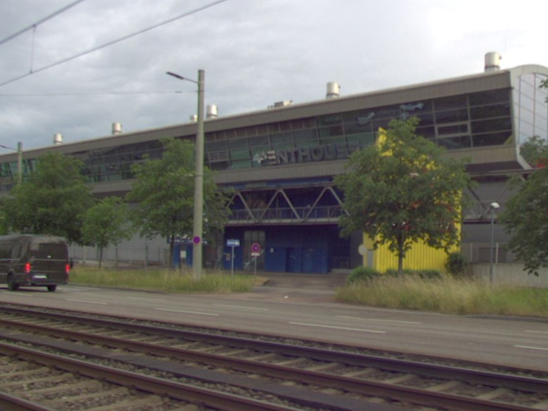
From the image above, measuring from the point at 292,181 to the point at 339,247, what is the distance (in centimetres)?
775

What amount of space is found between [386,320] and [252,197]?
161 ft

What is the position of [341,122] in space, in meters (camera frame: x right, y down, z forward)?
(6.06, -7.03, 57.38)

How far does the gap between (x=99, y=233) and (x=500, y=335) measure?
38360 millimetres

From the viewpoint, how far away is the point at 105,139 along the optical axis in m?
81.6

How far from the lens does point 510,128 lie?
1858 inches

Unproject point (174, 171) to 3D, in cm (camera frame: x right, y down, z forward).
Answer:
(-575, -191, 3927)

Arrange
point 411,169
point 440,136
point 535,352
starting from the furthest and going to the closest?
point 440,136 > point 411,169 > point 535,352

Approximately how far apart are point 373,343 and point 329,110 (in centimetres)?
4774

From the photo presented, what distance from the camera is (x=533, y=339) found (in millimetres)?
12514

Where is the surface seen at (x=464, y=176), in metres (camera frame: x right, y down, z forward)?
(7.70, -1.17, 25.85)

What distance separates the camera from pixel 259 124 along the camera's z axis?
63625 millimetres

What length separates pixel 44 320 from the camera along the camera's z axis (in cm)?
1570

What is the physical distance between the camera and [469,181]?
2579 cm

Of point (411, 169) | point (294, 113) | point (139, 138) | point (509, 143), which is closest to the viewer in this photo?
point (411, 169)

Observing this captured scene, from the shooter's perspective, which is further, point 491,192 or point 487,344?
point 491,192

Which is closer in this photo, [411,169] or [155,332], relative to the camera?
[155,332]

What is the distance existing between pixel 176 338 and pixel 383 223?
14805 millimetres

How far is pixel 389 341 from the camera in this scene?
38.0 ft

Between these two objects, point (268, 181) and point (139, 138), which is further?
point (139, 138)

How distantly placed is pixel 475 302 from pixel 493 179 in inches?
1194

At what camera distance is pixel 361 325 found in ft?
50.8

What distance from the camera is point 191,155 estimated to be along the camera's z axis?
40.1 m
